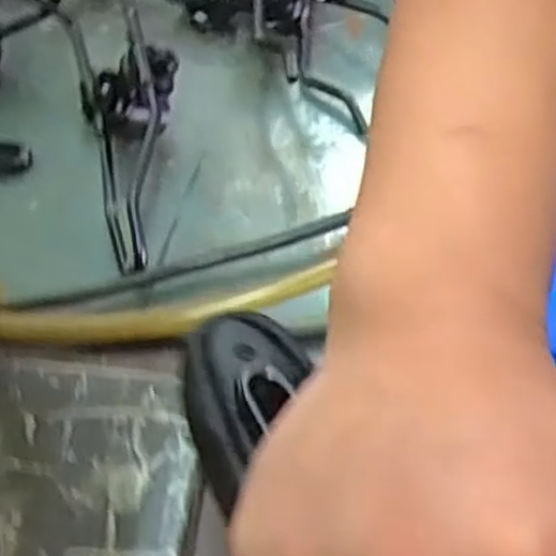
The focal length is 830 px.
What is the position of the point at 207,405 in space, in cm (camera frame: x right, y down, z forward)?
(-2.3, 4.1, 26.9)

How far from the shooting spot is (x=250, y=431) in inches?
10.17

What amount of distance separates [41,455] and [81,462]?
0.74 inches

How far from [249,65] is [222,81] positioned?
2.1 centimetres

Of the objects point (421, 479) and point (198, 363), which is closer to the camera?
point (421, 479)

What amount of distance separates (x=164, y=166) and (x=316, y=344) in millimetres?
149

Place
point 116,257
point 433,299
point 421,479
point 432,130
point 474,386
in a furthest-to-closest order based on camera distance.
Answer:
point 116,257 > point 432,130 > point 433,299 > point 474,386 > point 421,479

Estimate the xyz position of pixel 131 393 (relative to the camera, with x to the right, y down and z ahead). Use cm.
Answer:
(-6.7, 5.3, 38.0)

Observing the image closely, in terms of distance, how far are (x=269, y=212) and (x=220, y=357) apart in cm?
20.2

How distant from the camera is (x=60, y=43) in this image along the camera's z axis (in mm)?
545

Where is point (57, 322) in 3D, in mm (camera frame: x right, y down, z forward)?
(-110, 23, 419)

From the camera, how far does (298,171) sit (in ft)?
1.600

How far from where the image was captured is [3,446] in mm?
368

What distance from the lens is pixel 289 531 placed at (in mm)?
179

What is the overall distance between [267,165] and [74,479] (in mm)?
217

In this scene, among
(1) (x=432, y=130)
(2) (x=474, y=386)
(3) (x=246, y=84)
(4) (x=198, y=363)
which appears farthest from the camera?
(3) (x=246, y=84)

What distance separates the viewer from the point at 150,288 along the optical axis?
43.9cm

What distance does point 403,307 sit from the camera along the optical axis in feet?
0.716

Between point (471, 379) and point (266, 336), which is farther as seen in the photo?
point (266, 336)

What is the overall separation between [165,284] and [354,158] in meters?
0.137

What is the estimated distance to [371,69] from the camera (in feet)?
1.718

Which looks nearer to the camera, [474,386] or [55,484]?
[474,386]

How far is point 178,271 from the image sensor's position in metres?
0.439
